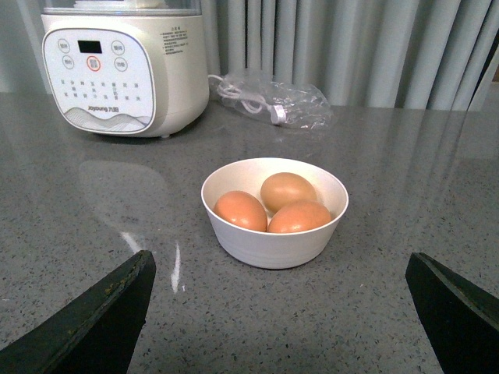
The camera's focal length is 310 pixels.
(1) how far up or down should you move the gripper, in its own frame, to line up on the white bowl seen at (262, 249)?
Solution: 7.5 cm down
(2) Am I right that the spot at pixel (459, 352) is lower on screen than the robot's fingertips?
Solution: yes
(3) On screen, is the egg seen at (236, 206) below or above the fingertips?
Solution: above
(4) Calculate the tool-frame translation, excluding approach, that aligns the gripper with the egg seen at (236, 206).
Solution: 1.9 cm left, then 6.2 cm down
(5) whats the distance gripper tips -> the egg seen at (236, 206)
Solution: ~14.2 cm
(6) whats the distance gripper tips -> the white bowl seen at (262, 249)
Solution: ~11.9 cm
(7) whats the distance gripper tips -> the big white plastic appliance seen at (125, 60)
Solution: ~36.2 cm
